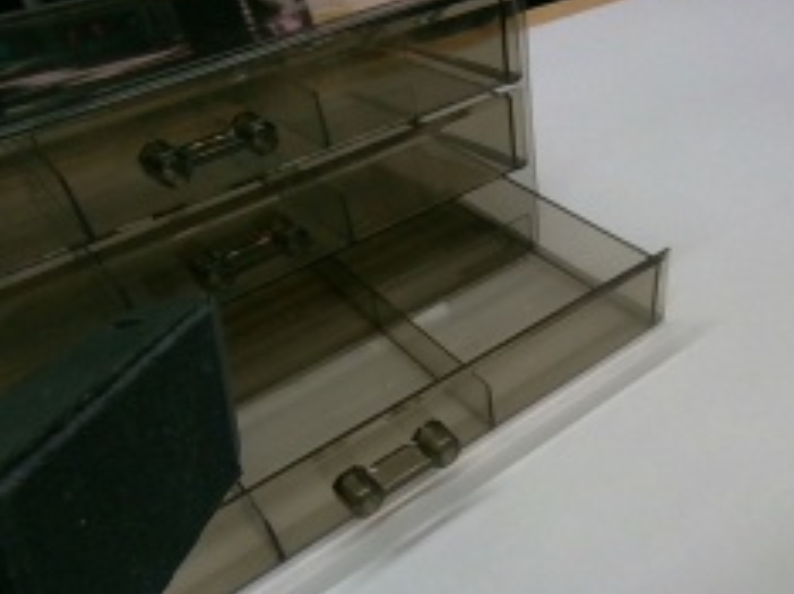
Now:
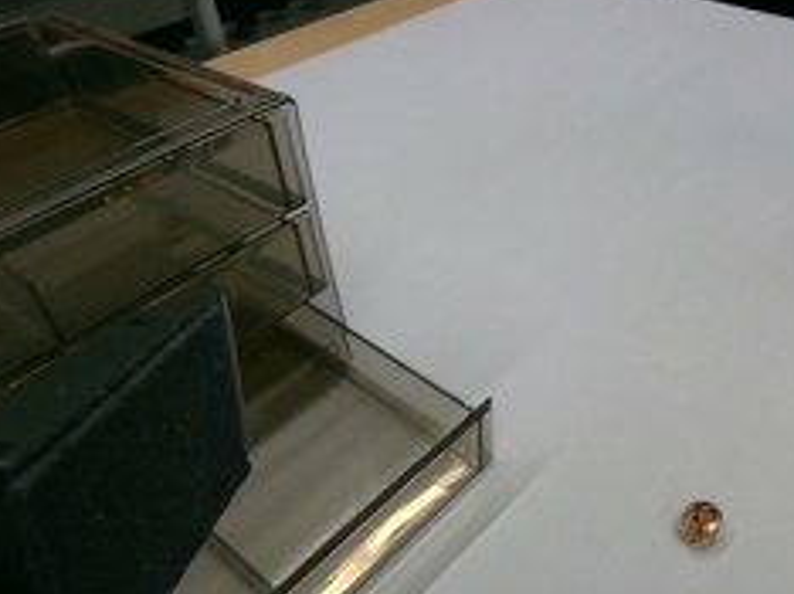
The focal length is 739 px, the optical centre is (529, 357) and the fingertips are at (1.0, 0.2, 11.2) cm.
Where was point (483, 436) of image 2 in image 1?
[658, 289]
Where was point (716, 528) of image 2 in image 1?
out of view
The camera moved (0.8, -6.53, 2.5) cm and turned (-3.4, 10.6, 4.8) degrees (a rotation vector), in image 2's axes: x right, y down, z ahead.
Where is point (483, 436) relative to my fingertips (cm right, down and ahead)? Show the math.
Match in image 1: (658, 289)
Lens distortion: small
With the camera's turn undone = (658, 289) rotated by (3.4, -10.6, -4.8) degrees = (513, 241)
Disparity in y = 241 - 436 = -195 px
Pixels from centre = 241 - 357 = -116 px
Depth = (focal length * move down - pixels from centre * move ahead) / disparity = (739 * (-6.53) - (-116) * 2.5) / (-195) = (-4825.67 - (-290)) / (-195) = -4535.67 / (-195) = 23.3 cm
Right of the camera = (x - centre x) * depth / focal length = (483 - 529) * 23.3 / 739 = -1.5 cm
Down from the camera = (y - centre y) * depth / focal length = (436 - 357) * 23.3 / 739 = 2.5 cm
Offset = (right, down, depth) - fingertips = (-1.5, 2.5, 23.3) - (1.0, 0.2, 11.2) = (-2.5, 2.3, 12.1) cm
Between the fingers? no
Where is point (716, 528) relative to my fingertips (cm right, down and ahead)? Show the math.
Match in image 1: out of view, so can't triangulate
Depth by eye ≈ 21.9 cm
Right of the camera = (x - centre x) * depth / focal length = (716 - 529) * 21.9 / 739 = 5.5 cm
Down from the camera = (y - centre y) * depth / focal length = (528 - 357) * 21.9 / 739 = 5.1 cm
Offset = (right, down, depth) - fingertips = (5.5, 5.1, 21.9) - (1.0, 0.2, 11.2) = (4.5, 4.9, 10.7) cm
Between the fingers? no
